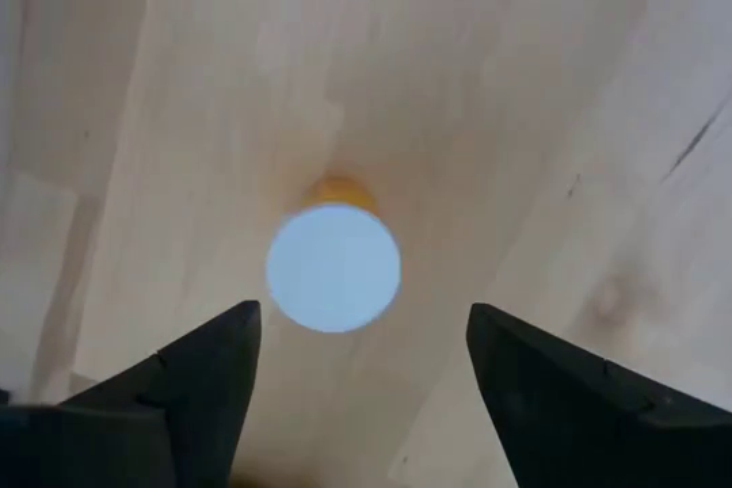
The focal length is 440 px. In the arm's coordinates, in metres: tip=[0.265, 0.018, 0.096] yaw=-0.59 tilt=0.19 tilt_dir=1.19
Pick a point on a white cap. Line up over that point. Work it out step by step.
White cap: at (334, 266)
Where the gripper would land: (361, 286)
Error right in the picture ≈ -0.009 m
Error up in the picture ≈ 0.007 m
Picture right, in the arm's axes = (cos(yaw), sin(yaw)) = (cos(-0.59), sin(-0.59)) = (0.831, -0.556)
Picture up, in the arm's axes = (-sin(yaw), cos(yaw)) = (0.556, 0.831)
Move = error right × picture right + error up × picture up = -0.009 × (0.831, -0.556) + 0.007 × (0.556, 0.831) = (-0.004, 0.011) m
New position = tip + move = (0.265, 0.018) + (-0.004, 0.011) = (0.261, 0.029) m
Distance to move = √((-0.004)² + 0.011²) = 0.012 m
Lined up before moving (within 0.02 m)? 0.012 < 0.02, so yes
